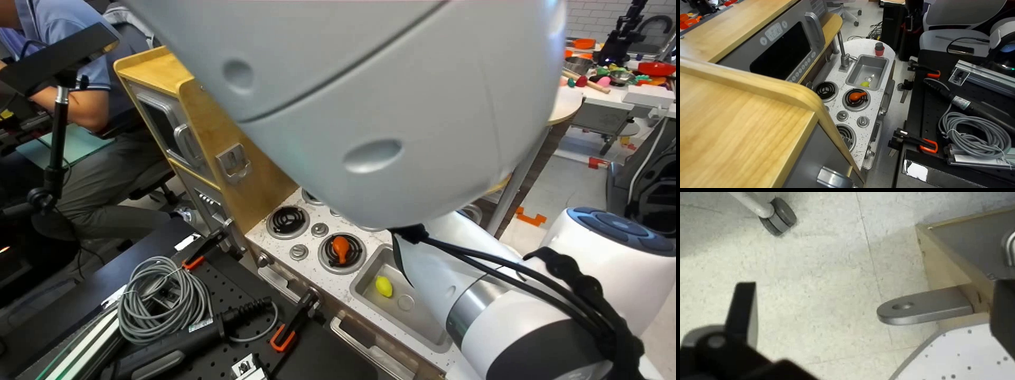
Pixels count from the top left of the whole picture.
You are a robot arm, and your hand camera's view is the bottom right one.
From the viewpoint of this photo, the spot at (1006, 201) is 0.816 m away.
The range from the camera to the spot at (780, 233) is 0.818 m.
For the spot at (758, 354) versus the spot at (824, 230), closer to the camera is the spot at (758, 354).
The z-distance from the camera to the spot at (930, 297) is 0.446 m.
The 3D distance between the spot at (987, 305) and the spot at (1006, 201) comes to 0.548 m.
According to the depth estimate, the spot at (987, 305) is 0.329 m from the camera.
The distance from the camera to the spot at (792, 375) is 0.094 m.
